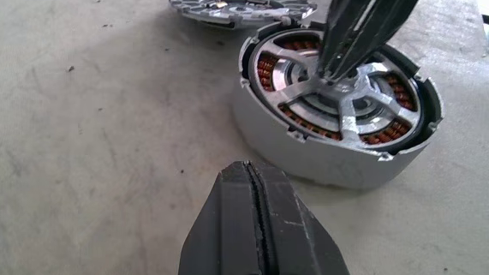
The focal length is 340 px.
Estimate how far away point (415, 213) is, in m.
0.130
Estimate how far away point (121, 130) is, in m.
0.142
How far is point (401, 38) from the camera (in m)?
0.218
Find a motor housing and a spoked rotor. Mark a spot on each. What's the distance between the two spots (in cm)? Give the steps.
Motor housing: pixel (335, 111), depth ~ 14.3 cm
Spoked rotor: pixel (241, 5), depth ~ 20.3 cm
Offset in the image plane ~ 7.9 cm
Depth offset = 20.3 - 14.3 = 6.0 cm
Distance = sqrt(offset in the image plane**2 + depth offset**2) = sqrt(7.9**2 + 6.0**2) = 9.9 cm
